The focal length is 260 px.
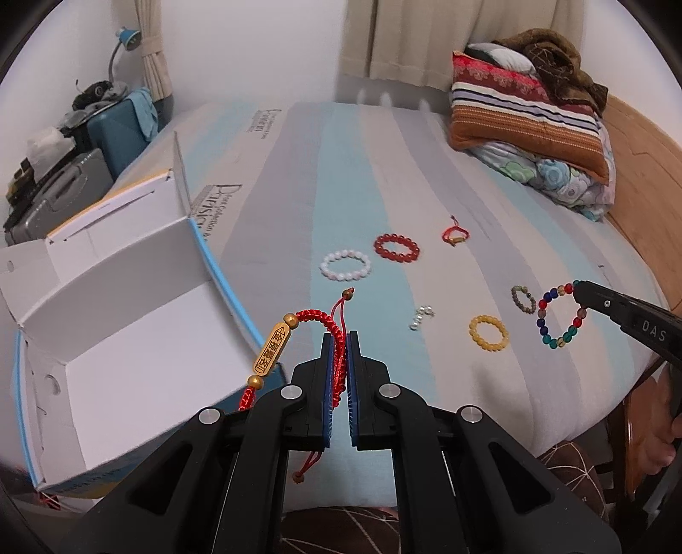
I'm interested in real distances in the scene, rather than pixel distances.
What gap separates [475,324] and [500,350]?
0.188ft

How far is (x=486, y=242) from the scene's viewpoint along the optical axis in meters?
0.484

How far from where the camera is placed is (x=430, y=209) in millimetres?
546

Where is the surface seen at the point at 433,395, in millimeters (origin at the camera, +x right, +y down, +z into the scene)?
(116, 141, 285)

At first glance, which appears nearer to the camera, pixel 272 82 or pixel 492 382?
pixel 492 382

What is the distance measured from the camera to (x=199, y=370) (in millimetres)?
277

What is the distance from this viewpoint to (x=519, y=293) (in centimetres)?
39.8

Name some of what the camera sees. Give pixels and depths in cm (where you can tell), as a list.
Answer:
- open box [128, 341]: 28.3 cm
- red cord bracelet [316, 318]

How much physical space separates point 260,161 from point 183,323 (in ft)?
1.691

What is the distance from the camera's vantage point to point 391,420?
0.219ft

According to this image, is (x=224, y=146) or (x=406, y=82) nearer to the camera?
(x=224, y=146)

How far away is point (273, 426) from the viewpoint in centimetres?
6.0

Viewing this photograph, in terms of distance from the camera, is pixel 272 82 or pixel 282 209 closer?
pixel 282 209

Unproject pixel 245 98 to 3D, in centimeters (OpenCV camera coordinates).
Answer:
(-43.4, -84.8, 95.1)

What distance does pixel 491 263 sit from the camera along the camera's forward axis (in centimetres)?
44.2

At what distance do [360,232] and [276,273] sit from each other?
17.2 centimetres

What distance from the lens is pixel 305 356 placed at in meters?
0.307

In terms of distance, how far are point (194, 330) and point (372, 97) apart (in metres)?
1.221
